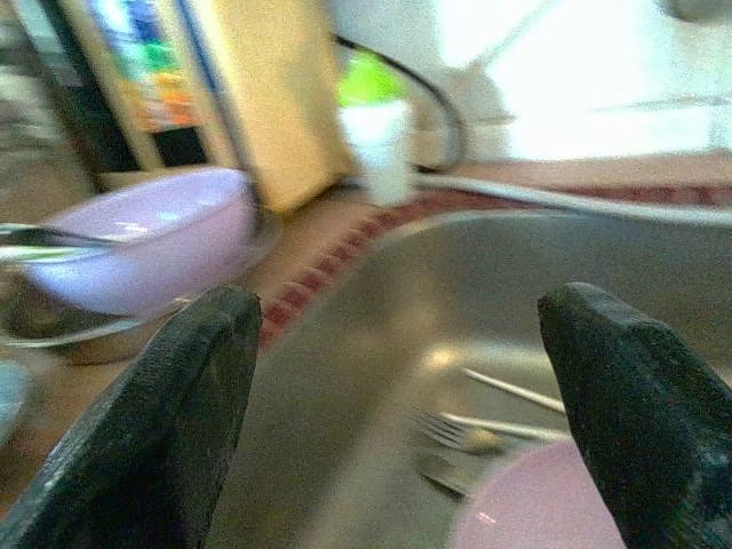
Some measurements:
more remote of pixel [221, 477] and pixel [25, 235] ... pixel [25, 235]
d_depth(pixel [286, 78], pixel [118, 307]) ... 10 cm
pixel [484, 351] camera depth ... 40 cm
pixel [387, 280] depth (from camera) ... 36 cm
